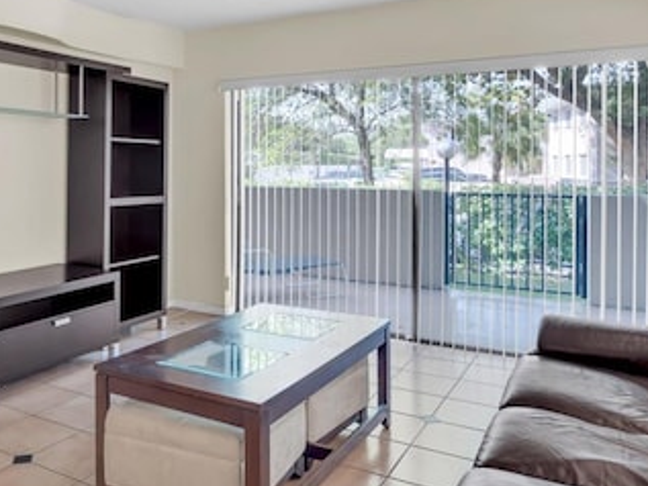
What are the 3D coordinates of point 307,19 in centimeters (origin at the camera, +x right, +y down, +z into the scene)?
(-14, -179, 514)

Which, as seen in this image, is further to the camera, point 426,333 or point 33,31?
point 426,333

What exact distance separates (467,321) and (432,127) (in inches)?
56.7

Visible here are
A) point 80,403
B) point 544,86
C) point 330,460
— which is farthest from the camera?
point 544,86

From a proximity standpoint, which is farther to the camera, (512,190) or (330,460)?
(512,190)

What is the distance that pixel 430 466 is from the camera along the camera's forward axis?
317cm

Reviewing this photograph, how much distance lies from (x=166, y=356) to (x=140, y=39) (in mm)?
3367

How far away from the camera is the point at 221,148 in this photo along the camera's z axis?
565 centimetres

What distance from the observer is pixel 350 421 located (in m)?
3.30

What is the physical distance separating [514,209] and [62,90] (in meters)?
3.34

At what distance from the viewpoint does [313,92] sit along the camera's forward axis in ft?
17.3

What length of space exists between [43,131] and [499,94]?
3.24 m

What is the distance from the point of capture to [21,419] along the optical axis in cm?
337

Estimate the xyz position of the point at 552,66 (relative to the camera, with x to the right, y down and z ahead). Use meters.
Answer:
(1.47, -1.17, 4.50)

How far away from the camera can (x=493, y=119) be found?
4.75 meters

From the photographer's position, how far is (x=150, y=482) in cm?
245

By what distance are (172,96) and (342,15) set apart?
1.75 meters

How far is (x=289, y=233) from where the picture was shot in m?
5.55

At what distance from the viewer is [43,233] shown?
4587mm

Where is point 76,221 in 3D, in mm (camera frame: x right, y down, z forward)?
(-1844, -155, 4691)

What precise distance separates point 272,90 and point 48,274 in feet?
7.91

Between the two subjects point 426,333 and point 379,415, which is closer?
point 379,415

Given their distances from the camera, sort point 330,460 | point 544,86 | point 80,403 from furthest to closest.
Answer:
point 544,86
point 80,403
point 330,460
